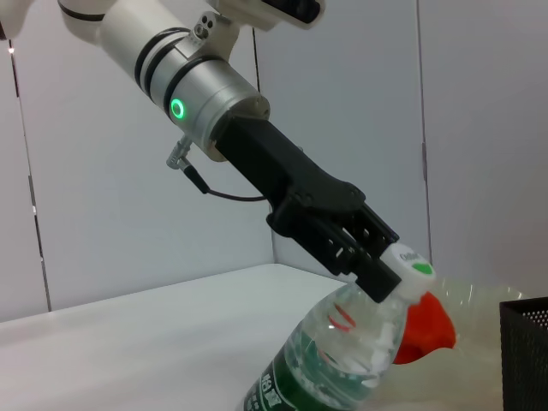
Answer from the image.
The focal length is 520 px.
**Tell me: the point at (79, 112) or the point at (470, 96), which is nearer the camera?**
Closer: the point at (470, 96)

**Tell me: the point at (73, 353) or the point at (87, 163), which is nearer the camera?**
Closer: the point at (73, 353)

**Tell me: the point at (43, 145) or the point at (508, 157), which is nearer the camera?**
Closer: the point at (508, 157)

